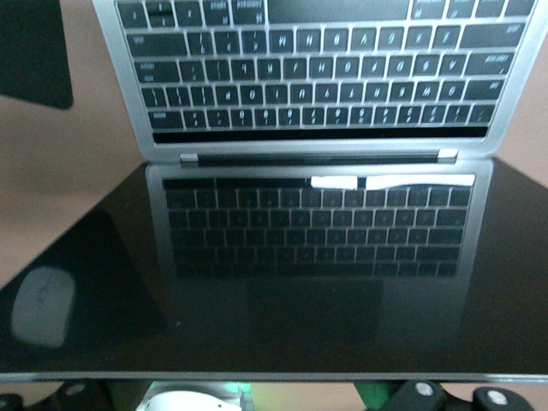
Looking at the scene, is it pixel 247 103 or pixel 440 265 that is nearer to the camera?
pixel 440 265

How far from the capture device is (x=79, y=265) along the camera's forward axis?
167 millimetres

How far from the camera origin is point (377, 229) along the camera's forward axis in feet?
0.619

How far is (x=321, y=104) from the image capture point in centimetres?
25.4

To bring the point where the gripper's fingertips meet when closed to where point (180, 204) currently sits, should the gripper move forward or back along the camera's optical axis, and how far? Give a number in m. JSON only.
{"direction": "forward", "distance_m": 0.058}

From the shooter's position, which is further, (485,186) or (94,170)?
(94,170)

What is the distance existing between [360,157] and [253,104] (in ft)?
0.324

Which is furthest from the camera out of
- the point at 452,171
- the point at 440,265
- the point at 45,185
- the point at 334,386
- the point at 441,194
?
the point at 334,386

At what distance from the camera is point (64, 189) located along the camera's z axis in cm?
31.5

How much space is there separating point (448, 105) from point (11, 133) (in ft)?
1.177

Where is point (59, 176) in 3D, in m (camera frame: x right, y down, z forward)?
(-0.203, -0.030, 0.307)

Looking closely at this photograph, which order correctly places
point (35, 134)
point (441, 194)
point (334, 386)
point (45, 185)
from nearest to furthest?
point (441, 194)
point (35, 134)
point (45, 185)
point (334, 386)

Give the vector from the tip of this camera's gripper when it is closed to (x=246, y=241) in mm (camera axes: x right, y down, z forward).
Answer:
(-6, -44, 18)

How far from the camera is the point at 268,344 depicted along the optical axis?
0.124 metres

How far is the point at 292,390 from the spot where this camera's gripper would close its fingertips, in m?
0.464

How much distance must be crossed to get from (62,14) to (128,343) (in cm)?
23.1

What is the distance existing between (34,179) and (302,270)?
11.33 inches

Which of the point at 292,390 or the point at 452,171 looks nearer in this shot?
the point at 452,171

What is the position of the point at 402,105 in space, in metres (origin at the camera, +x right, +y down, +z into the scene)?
(0.096, -0.079, 0.252)

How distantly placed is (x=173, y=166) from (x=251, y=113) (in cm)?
8.0

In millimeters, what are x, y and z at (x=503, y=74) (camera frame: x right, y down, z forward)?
(163, -96, 236)

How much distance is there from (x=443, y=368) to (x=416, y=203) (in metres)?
0.122

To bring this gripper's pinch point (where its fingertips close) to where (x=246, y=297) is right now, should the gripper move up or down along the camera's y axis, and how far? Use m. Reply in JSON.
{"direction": "up", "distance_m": 0.023}

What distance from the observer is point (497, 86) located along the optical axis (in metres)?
0.241

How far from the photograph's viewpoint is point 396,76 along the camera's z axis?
0.239 m

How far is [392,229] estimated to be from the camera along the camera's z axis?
0.189m

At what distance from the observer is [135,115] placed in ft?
0.861
